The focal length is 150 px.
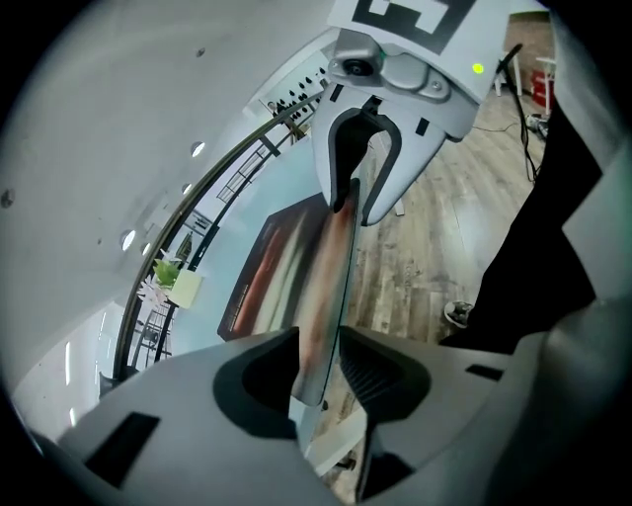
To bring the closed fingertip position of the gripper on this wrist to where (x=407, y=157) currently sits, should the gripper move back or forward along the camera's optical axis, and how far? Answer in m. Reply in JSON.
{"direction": "back", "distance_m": 0.029}

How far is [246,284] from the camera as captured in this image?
19.3cm

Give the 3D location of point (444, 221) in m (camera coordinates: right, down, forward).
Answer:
(0.788, -0.193, 0.726)

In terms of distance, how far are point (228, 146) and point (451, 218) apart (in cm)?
617.6

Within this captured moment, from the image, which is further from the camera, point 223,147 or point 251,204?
point 223,147

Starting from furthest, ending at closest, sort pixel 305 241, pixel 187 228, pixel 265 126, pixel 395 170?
pixel 187 228 → pixel 265 126 → pixel 305 241 → pixel 395 170

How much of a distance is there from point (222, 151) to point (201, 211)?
9.276 feet

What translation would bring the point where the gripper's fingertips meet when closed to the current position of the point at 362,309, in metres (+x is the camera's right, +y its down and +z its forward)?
(0.268, 0.275, 0.702)

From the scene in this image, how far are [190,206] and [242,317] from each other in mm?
876

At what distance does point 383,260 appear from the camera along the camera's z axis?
883mm

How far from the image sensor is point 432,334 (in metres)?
0.533

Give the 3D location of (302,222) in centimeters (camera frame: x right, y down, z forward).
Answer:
(-1.6, -3.9, 18.5)

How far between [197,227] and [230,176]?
2787mm

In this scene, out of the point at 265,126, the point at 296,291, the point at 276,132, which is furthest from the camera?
the point at 276,132

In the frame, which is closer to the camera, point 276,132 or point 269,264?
point 269,264

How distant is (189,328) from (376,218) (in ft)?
1.599

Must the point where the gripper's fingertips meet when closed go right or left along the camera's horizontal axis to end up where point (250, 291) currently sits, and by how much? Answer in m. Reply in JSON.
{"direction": "left", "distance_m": 0.092}

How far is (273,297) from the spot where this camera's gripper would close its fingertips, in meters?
0.067

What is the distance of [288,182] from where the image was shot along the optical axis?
0.354m

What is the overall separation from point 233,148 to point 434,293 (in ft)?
5.141

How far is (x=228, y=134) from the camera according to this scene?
12.106 feet

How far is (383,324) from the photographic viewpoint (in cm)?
70.0

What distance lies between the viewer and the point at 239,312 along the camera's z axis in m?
0.178

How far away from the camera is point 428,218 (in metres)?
0.807

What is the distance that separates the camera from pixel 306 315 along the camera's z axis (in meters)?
0.124

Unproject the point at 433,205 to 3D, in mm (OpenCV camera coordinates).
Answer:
(792, -327, 822)

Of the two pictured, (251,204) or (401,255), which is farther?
(401,255)
